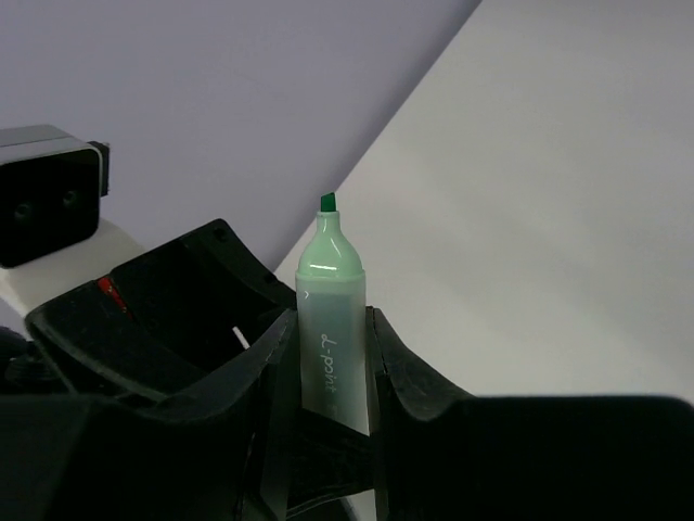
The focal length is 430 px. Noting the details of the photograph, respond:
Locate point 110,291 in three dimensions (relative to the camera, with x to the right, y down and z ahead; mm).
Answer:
(-91, 11, 161)

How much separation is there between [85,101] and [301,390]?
18.17 inches

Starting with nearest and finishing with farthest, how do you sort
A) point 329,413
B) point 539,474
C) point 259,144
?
point 539,474 < point 329,413 < point 259,144

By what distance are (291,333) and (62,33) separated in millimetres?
462

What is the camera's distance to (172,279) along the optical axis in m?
0.18

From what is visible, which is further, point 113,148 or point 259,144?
point 259,144

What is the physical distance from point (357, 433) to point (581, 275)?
0.29m

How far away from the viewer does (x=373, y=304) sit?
19.18 inches

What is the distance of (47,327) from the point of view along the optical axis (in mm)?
130

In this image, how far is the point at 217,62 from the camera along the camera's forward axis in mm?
485

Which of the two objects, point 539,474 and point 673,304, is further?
point 673,304

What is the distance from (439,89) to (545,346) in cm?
36.0

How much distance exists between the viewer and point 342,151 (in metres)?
0.62

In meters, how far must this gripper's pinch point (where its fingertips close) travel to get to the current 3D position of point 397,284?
0.33

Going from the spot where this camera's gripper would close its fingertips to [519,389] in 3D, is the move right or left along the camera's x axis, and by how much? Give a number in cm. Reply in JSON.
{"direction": "right", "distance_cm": 14.6}

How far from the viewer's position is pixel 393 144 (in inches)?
22.53

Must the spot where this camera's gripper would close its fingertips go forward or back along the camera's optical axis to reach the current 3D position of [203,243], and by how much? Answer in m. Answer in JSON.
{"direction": "forward", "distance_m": 0.039}

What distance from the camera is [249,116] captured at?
0.53 metres

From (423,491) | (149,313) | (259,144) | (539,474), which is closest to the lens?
(539,474)

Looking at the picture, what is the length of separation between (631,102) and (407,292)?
273mm

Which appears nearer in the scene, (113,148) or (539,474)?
(539,474)

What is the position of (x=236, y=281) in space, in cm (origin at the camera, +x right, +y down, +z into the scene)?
(-4.9, 0.8, 18.7)

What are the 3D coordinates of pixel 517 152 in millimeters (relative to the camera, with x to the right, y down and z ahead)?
(174, -114, 440)

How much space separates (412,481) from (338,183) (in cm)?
60.9

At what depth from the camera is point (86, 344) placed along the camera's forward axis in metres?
0.13

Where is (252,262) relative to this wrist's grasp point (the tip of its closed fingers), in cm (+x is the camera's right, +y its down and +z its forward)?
(-3.9, -2.0, 4.8)

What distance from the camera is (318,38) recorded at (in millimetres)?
519
